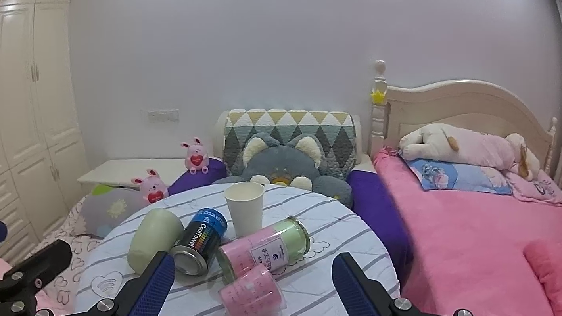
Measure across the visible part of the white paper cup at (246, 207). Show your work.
Real size ≈ 6.0 cm
Opposite edges: (229, 213), (263, 203)
Apparent size = √((263 − 229)² + (213 − 203)²) = 35 px
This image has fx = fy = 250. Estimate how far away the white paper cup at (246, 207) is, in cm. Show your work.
Depth = focal length × real size ÷ apparent size = 250 × 6.0 ÷ 35 = 42.9 cm
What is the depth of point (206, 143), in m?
1.489
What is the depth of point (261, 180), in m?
1.048
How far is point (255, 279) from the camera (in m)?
0.277
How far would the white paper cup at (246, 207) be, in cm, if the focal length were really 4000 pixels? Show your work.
Depth = focal length × real size ÷ apparent size = 4000 × 6.0 ÷ 35 = 685.7 cm
